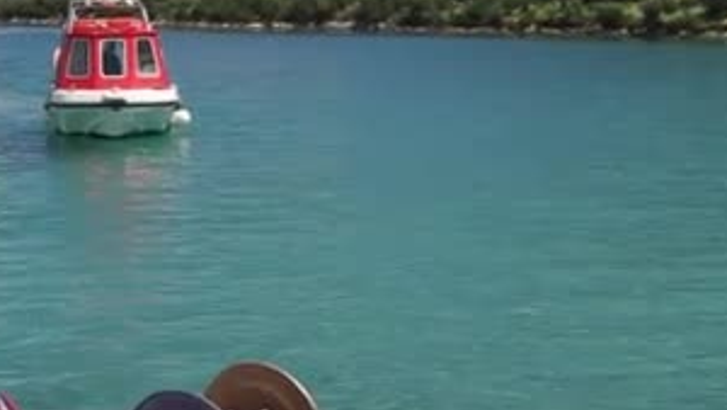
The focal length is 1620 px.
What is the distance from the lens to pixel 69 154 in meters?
42.8

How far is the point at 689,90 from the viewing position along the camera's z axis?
74.5 m

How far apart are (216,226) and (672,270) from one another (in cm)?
925

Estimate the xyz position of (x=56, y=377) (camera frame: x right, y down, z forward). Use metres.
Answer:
(-3.40, 1.91, 17.83)

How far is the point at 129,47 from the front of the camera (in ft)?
146

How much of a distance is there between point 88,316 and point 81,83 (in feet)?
79.1

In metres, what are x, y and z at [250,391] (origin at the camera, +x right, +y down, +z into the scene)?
(-0.57, 0.95, 8.20)

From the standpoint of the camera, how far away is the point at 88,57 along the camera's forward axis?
146ft

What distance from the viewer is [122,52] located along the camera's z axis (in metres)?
44.4

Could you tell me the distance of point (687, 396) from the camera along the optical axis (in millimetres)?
16847

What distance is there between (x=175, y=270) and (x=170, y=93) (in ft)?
68.8

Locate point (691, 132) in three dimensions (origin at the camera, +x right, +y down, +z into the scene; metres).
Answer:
(10.54, -2.33, 52.35)

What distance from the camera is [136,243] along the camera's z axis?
2839 centimetres

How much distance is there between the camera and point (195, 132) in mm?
51772

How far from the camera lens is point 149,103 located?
44727 millimetres

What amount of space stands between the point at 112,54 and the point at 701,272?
78.0 feet
